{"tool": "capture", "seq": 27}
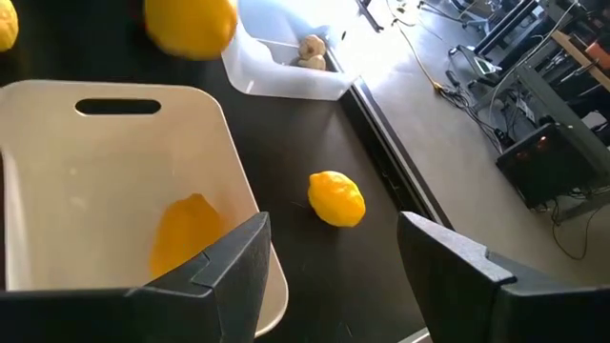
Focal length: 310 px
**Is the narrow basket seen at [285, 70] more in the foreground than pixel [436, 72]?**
yep

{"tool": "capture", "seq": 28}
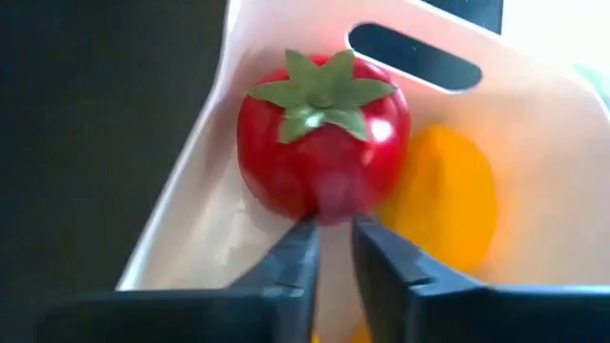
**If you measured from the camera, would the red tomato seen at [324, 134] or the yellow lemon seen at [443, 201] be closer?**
the red tomato

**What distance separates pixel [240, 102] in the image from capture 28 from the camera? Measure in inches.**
5.1 inches

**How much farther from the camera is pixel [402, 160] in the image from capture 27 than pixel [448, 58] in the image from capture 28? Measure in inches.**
9.1 inches

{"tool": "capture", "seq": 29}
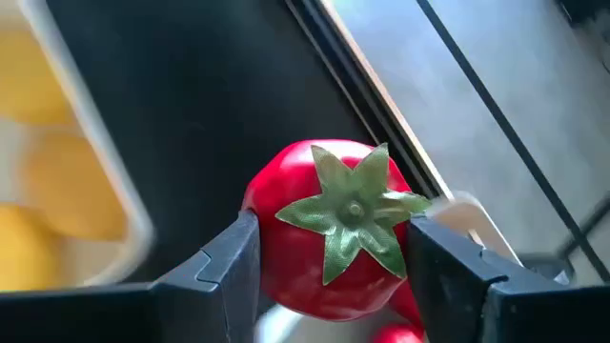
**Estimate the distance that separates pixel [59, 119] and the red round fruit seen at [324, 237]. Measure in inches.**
8.3 inches

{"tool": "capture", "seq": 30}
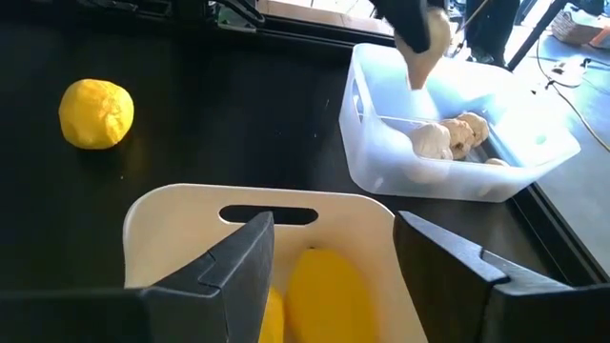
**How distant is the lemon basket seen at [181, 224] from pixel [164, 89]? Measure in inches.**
8.5 inches

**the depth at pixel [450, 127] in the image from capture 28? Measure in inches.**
5.7 inches

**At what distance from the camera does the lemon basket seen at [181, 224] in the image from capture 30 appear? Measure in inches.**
6.9 inches

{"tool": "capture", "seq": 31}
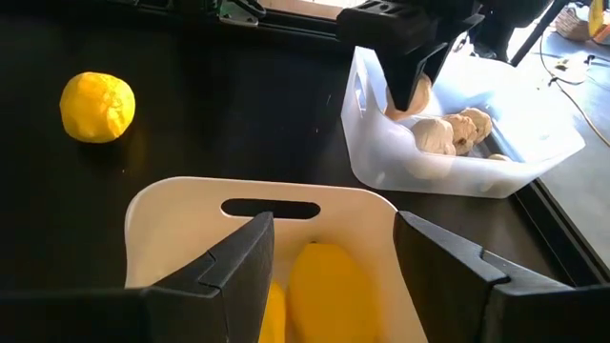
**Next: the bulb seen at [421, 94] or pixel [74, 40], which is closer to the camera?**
the bulb seen at [421, 94]

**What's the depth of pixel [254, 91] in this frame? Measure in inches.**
14.0 inches

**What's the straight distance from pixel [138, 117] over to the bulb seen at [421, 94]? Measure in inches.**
10.5 inches

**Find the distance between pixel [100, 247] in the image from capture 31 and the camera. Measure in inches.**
8.1 inches

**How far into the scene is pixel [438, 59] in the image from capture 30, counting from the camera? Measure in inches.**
10.0 inches

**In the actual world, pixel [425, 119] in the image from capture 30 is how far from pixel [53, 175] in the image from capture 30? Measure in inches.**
15.2 inches

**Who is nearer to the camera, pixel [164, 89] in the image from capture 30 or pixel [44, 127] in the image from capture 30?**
pixel [44, 127] in the image from capture 30

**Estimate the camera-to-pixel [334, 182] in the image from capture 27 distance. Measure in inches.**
12.8 inches

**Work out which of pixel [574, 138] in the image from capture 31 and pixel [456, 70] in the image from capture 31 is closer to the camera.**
pixel [574, 138] in the image from capture 31

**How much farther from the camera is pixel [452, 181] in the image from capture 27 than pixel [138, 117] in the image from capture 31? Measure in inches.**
69.8 inches

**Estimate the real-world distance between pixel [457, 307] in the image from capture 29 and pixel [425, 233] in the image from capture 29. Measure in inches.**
0.8 inches

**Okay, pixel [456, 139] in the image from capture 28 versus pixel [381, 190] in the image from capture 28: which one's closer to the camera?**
pixel [381, 190] in the image from capture 28

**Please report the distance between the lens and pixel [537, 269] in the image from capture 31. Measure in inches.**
10.8 inches

